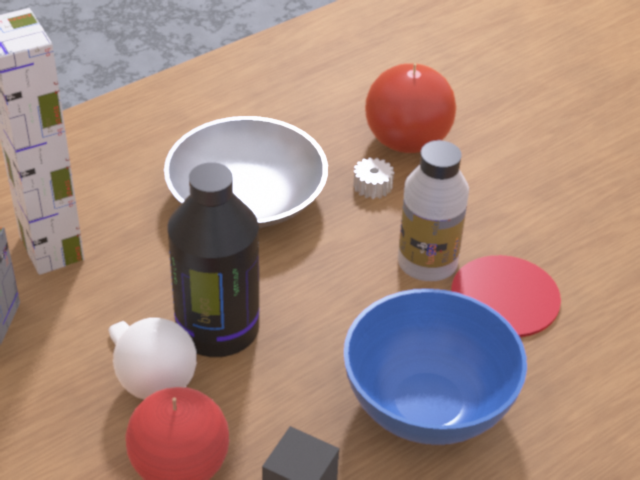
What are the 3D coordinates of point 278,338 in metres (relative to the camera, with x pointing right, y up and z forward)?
(-0.031, -0.074, 0.913)

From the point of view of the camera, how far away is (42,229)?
3.033ft

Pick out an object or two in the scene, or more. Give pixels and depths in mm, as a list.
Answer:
- coaster (512, 291): 951 mm
- box (36, 144): 870 mm

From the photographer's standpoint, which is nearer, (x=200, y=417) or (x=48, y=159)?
(x=200, y=417)

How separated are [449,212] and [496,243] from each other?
99 mm

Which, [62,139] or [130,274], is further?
[130,274]

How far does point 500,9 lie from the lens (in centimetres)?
124.6

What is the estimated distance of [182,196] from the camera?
0.999 metres

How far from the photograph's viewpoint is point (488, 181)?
105.1 cm

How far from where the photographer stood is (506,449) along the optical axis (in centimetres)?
84.6

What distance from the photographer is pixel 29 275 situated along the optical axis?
37.53 inches

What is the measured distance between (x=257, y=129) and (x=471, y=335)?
29.0cm

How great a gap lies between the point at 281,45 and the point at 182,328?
42.2 cm

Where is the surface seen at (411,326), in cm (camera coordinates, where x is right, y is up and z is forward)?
(6.7, -6.4, 89.2)

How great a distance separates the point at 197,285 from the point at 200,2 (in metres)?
1.662

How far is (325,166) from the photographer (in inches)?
39.80

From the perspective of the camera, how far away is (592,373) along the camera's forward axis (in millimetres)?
898

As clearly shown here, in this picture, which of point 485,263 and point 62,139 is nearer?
point 62,139
